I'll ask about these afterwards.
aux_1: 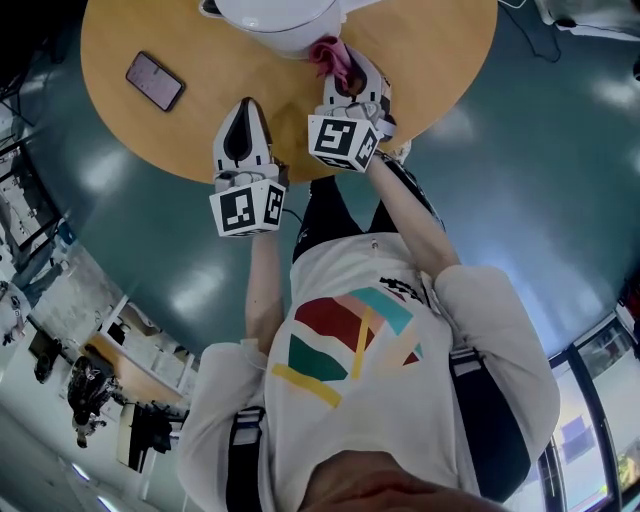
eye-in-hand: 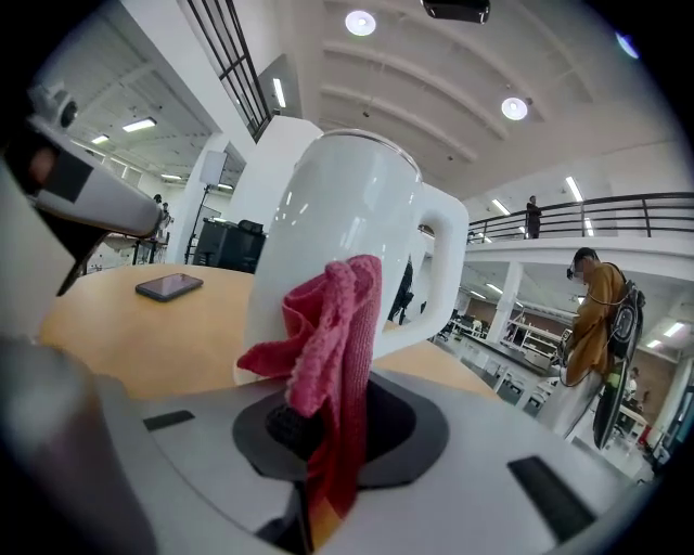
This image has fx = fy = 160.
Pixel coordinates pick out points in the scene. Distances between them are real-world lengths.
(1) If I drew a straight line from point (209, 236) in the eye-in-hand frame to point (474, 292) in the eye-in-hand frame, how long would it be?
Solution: 757 cm.
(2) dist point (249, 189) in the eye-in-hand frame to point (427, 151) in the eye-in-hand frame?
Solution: 482 cm.
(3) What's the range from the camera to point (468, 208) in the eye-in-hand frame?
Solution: 446 cm.
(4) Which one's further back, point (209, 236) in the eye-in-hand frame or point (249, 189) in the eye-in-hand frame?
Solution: Point (249, 189) in the eye-in-hand frame.
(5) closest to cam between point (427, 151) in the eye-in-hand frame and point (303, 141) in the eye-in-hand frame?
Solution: Point (303, 141) in the eye-in-hand frame.
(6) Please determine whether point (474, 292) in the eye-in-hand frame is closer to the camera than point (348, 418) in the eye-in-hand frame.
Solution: No.
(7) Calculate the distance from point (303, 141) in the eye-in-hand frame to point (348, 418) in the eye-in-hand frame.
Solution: 345 cm.
